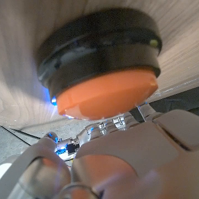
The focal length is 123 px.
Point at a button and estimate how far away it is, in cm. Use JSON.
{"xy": [102, 90], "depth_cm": 6.1}
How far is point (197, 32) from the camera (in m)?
0.097
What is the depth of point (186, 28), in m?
0.087
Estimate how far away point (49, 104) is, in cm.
20.4
